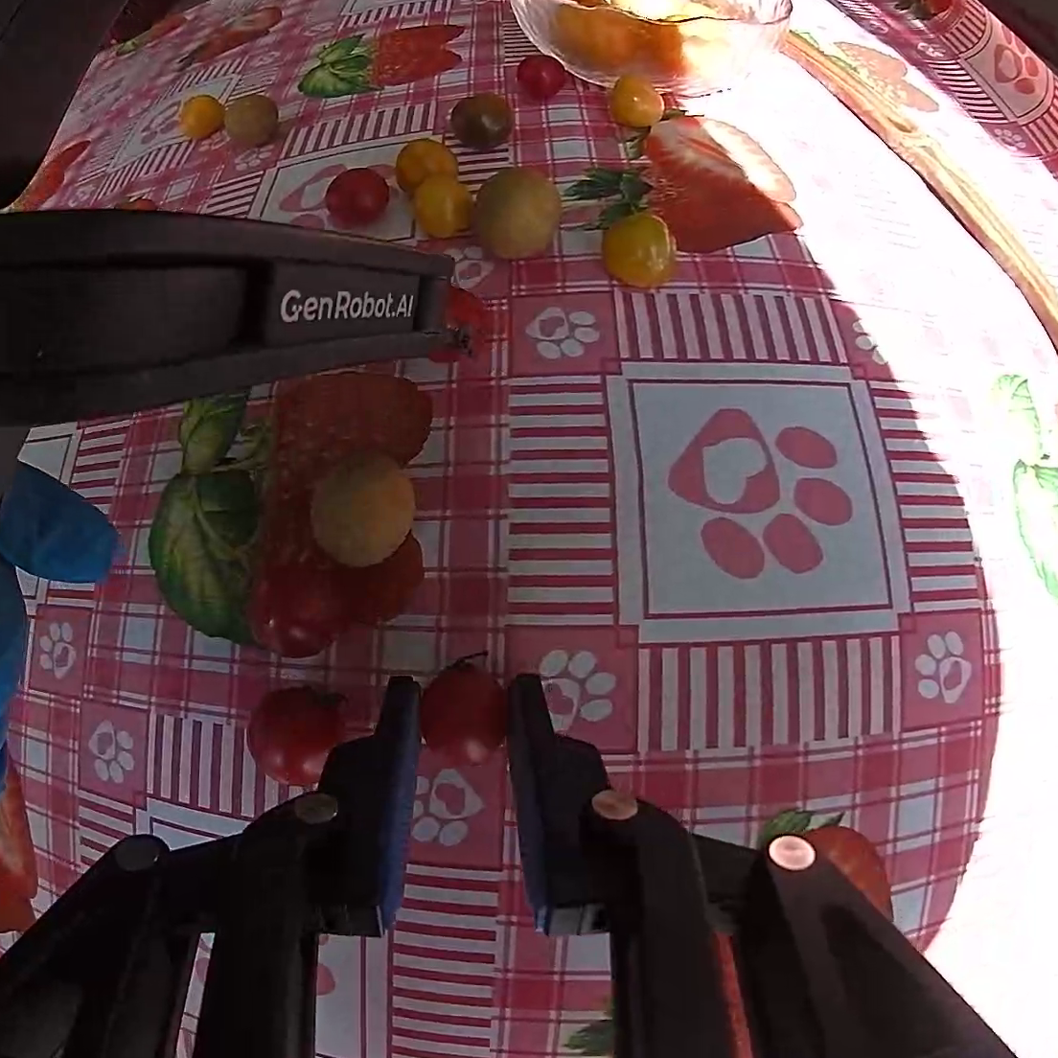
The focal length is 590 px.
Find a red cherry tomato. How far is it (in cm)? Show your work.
Pixel: (463, 715)
Opposite edges: (464, 658), (464, 764)
Size in the image = 764 - 658 = 106 px
Actual size ≈ 2.3 cm
Distance = focal length * actual size / size in the image = 590 * 2.3 / 106 = 12.8 cm
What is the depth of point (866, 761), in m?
0.108
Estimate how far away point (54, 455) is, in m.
0.180
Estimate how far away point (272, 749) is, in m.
0.117
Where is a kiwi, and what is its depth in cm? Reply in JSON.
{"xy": [362, 509], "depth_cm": 12.8}
